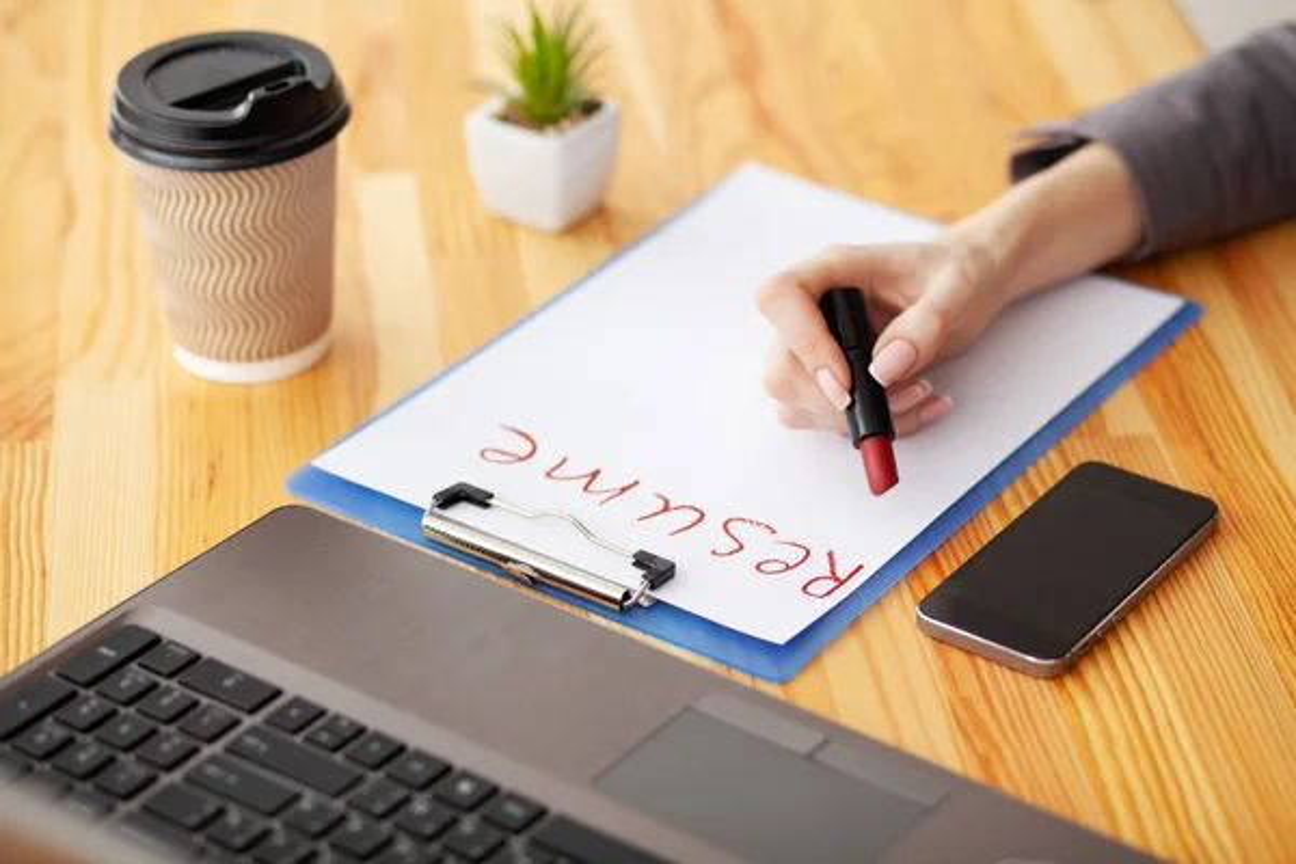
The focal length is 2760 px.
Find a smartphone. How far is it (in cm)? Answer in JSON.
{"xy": [1068, 569], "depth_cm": 100.8}
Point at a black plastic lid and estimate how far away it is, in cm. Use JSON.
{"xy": [225, 102], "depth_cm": 107.5}
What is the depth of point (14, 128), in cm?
132.9
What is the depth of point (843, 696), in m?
0.964
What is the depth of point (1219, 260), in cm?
123.0
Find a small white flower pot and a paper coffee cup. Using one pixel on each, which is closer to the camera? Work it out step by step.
Small white flower pot: pixel (543, 165), depth ≈ 122.1 cm
Paper coffee cup: pixel (234, 197), depth ≈ 106.7 cm
Comparison: 106.7 < 122.1
Closer to the camera: paper coffee cup
